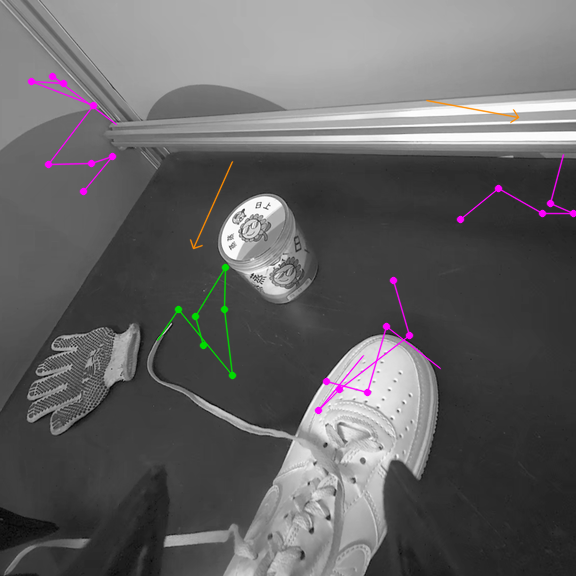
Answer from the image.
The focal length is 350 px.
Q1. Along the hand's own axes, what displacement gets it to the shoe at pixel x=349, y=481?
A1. 52 mm right; 115 mm down; 79 mm forward

